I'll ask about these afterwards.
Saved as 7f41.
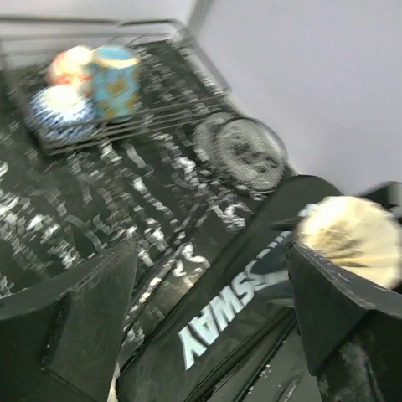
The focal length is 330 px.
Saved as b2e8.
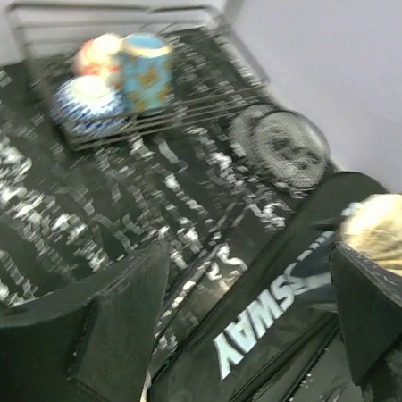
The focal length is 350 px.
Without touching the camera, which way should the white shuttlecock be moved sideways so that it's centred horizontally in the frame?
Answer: left
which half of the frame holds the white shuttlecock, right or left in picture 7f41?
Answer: right
